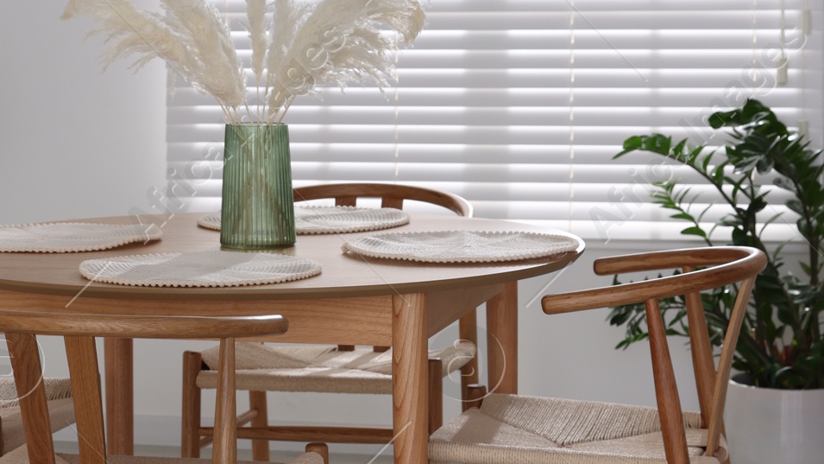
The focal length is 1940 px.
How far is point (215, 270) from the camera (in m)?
3.098
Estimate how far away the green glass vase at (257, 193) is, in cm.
337.9
